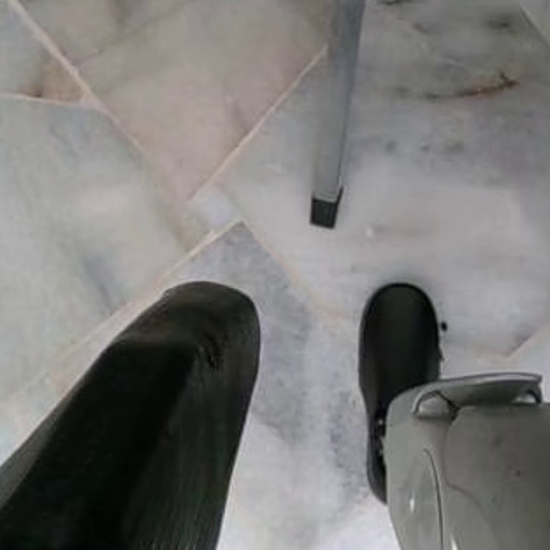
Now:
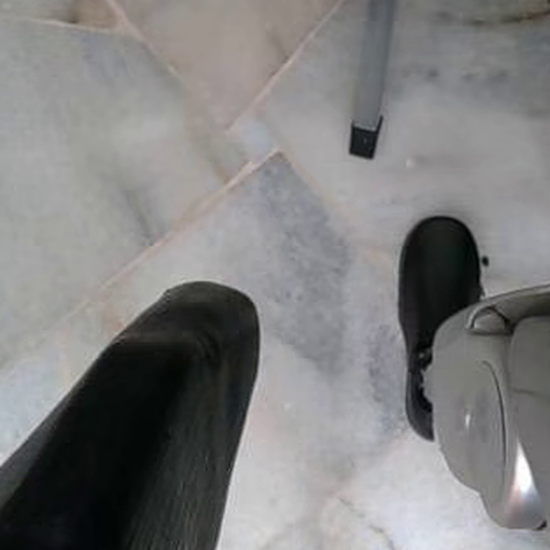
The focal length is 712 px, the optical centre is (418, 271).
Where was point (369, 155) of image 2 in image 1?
[330, 224]
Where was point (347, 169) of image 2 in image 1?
[307, 238]
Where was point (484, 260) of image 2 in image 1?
[442, 326]
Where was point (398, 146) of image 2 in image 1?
[357, 216]
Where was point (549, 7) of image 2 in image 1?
[501, 82]
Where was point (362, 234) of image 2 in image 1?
[323, 301]
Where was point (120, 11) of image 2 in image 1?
[85, 85]
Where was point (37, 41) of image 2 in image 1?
[1, 114]
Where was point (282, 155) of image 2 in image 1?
[243, 225]
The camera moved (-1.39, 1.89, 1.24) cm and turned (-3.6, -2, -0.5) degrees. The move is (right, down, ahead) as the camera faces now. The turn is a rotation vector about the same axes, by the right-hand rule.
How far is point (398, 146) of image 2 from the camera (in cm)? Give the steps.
In image 1: (357, 216)
Lens distortion: small
Corrected for the turn = (357, 216) rotated by (3.6, 2, 0.5) degrees = (382, 170)
Parallax in y = 170 − 146 = 24 px
Pixels from centre = 170 − 271 = -101 px
Depth = (focal length × move down − pixels from centre × move ahead) ÷ parallax = (712 × 1.89 − (-101) × 1.24) ÷ 24 = (1345.68 − (-125.24)) ÷ 24 = 1470.92 ÷ 24 = 61.3 cm
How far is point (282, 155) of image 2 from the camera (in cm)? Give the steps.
In image 1: (243, 225)
Lens distortion: small
Corrected for the turn = (243, 225) rotated by (3.6, 2, 0.5) degrees = (269, 179)
Parallax in y = 179 − 155 = 24 px
Pixels from centre = 179 − 271 = -92 px
Depth = (focal length × move down − pixels from centre × move ahead) ÷ parallax = (712 × 1.89 − (-92) × 1.24) ÷ 24 = (1345.68 − (-114.08)) ÷ 24 = 1459.76 ÷ 24 = 60.8 cm
